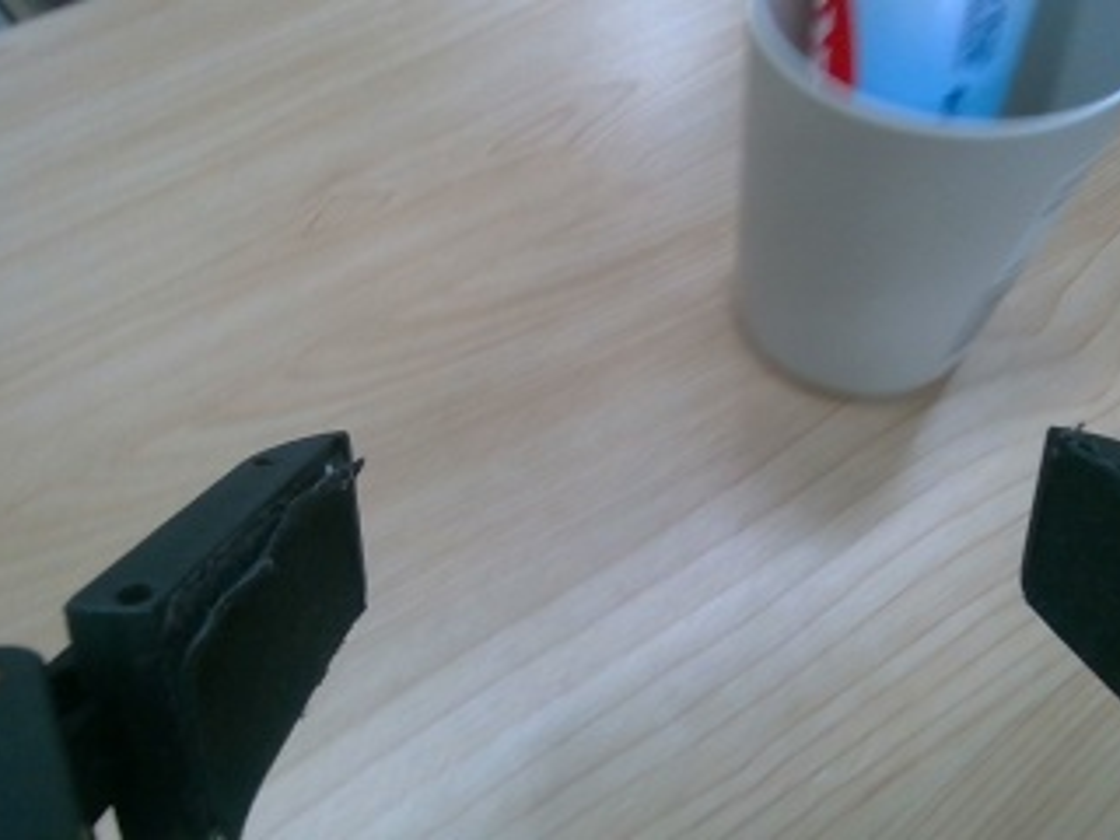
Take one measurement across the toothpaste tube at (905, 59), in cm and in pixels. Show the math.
True size ~ 4.0 cm
Edge pixels: (813, 59), (1020, 59)
Size in the image = 1020 - 813 = 207 px
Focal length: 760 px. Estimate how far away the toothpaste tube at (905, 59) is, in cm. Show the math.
Depth = focal length * true size / size in the image = 760 * 4.0 / 207 = 14.7 cm
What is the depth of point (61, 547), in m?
0.207
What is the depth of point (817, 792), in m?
0.166
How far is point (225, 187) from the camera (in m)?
0.268
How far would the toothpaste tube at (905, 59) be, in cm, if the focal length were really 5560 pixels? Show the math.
Depth = focal length * true size / size in the image = 5560 * 4.0 / 207 = 107.4 cm
